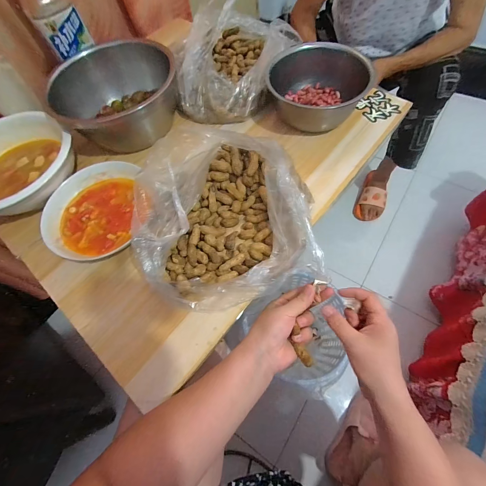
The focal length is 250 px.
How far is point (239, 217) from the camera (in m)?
0.312
